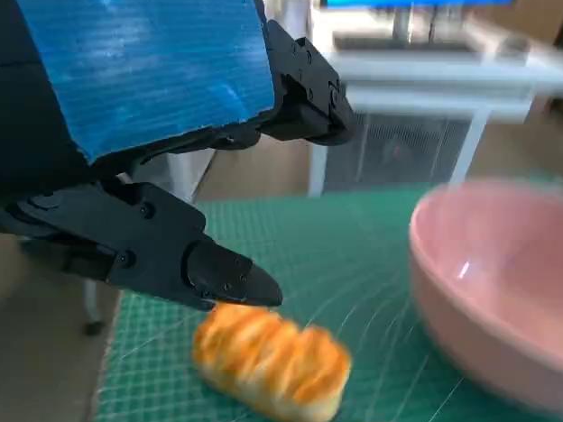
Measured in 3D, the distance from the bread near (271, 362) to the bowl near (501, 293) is 22.7 cm.
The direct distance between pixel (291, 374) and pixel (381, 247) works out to 21.0 cm.
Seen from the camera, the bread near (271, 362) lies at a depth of 21.1 cm.
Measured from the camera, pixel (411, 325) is 30.0 cm away.
